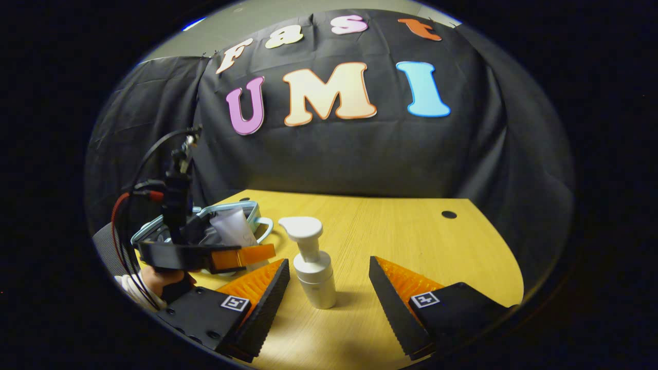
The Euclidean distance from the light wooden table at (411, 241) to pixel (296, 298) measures 30.9 centimeters.
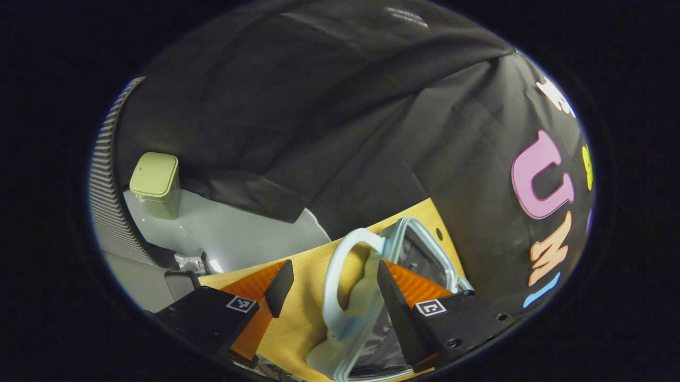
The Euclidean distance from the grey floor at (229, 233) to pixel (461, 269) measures 106.8 centimeters.
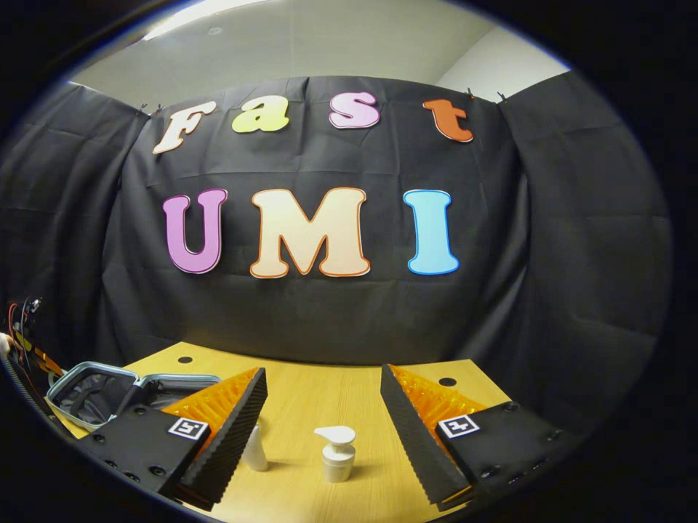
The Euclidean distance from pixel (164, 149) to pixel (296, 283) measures 95.9 centimeters.
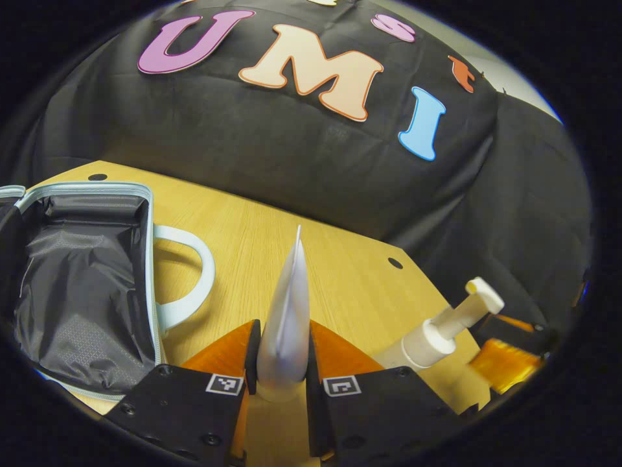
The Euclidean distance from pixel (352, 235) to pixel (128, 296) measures 58.2 centimeters.
